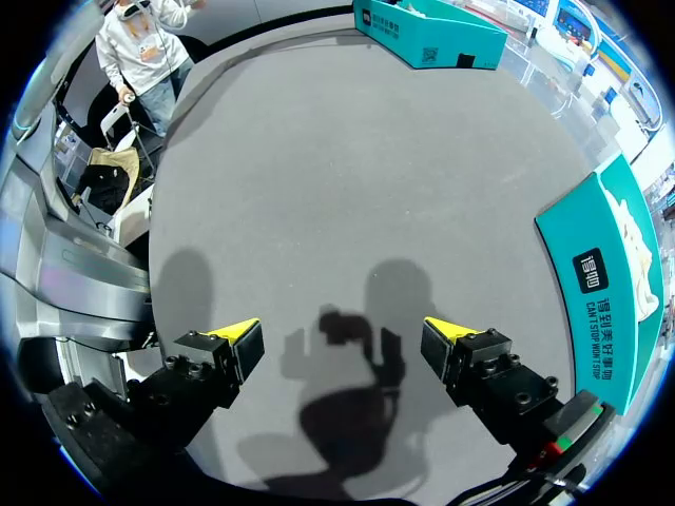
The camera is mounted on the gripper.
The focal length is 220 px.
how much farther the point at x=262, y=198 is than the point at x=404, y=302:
0.057 metres.
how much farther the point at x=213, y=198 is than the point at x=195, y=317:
0.056 metres.
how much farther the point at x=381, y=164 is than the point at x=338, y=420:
0.095 metres.
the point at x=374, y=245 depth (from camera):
0.259 metres.
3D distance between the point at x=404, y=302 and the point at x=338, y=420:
0.162 metres.
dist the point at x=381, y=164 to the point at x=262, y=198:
0.172 metres.
